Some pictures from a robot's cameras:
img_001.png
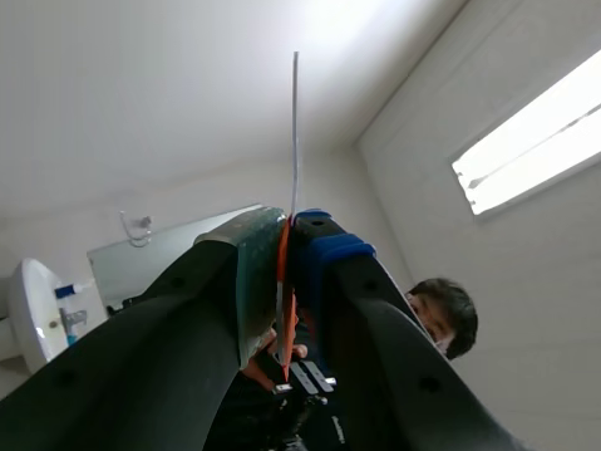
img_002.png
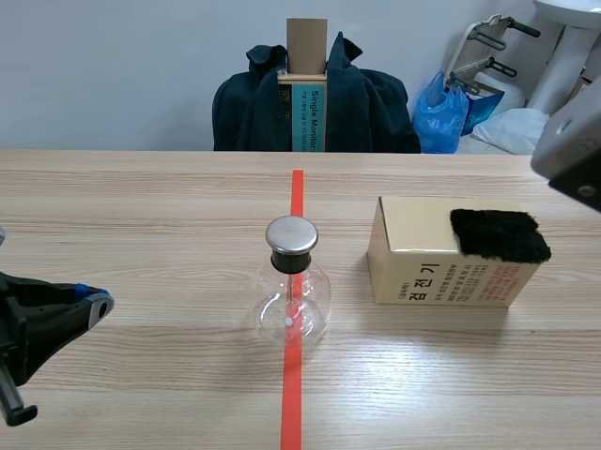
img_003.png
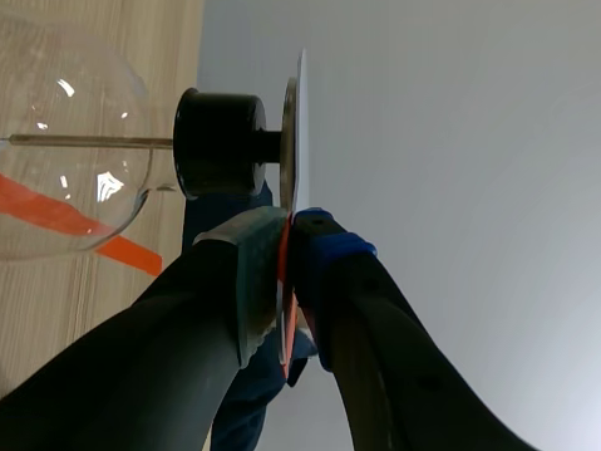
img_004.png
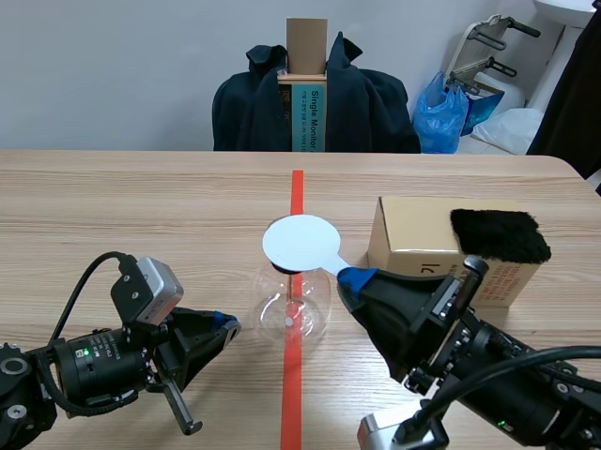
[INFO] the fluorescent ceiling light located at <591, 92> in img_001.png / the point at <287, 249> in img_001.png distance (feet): 5.2
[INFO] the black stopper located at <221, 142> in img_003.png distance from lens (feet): 0.5
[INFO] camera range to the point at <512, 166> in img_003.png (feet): 3.2
